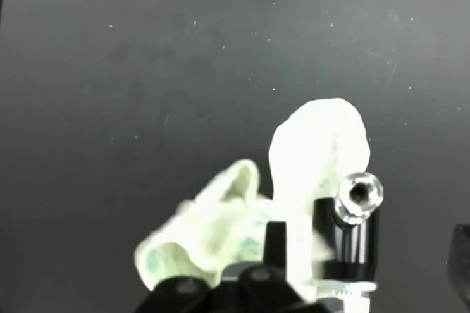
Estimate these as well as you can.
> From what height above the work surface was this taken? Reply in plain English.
The lens's height over the work surface is 40.0 cm.
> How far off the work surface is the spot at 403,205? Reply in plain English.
Measured up from the work surface, the spot at 403,205 is at 0.0 cm.
